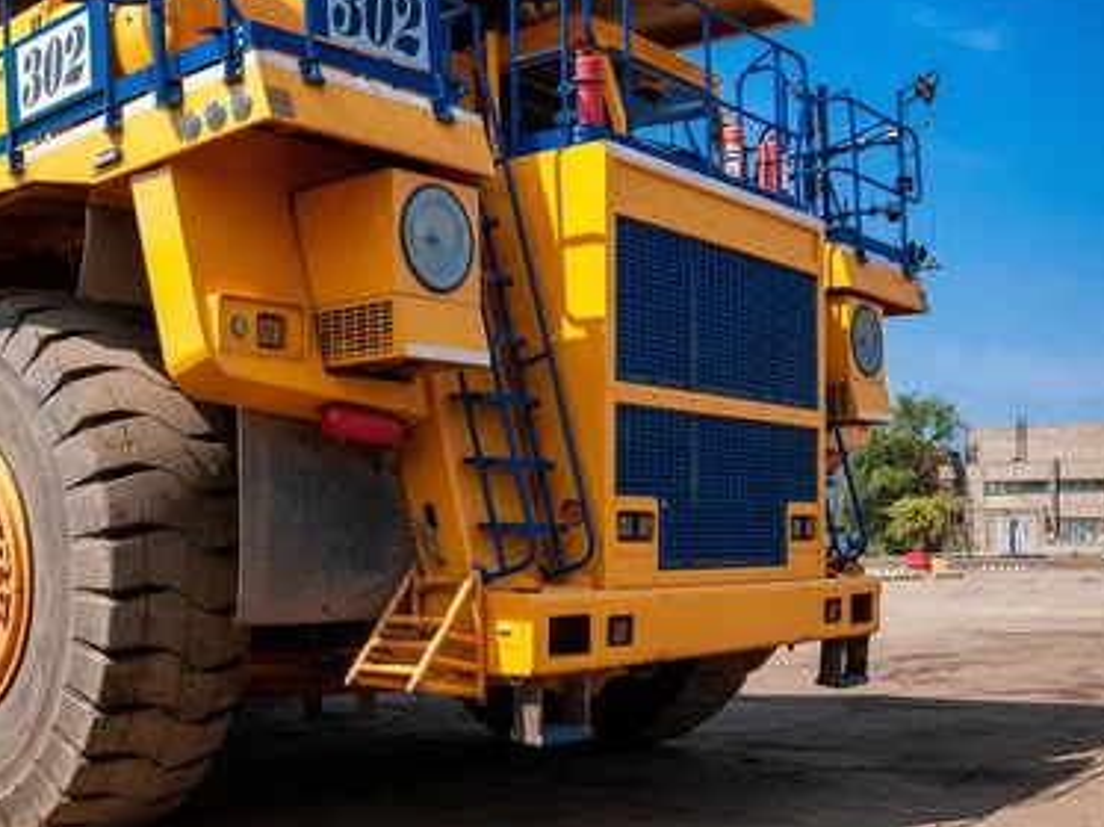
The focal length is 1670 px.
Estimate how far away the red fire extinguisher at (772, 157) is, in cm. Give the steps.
Edge pixels: (773, 129), (772, 194)
Actual size ≈ 28.3 cm
Size in the image = √((773 - 772)² + (194 - 129)²) = 65 px
Depth = focal length × actual size / size in the image = 1670 × 28.3 / 65 = 727.1 cm
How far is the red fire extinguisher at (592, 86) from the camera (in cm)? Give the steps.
Edge pixels: (587, 46), (591, 126)
Actual size ≈ 27.6 cm
Size in the image = √((591 - 587)² + (126 - 46)²) = 80 px
Depth = focal length × actual size / size in the image = 1670 × 27.6 / 80 = 576.1 cm
